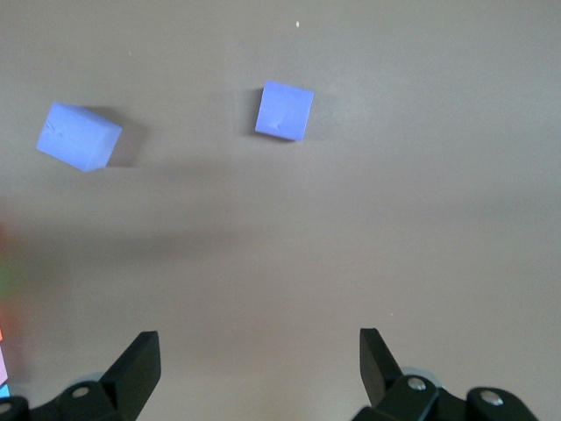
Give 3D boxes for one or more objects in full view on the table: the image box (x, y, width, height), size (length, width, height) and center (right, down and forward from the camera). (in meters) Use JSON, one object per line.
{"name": "blue cube", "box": [37, 103, 85, 68], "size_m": [0.068, 0.066, 0.059], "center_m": [-0.245, -0.093, 0.425]}

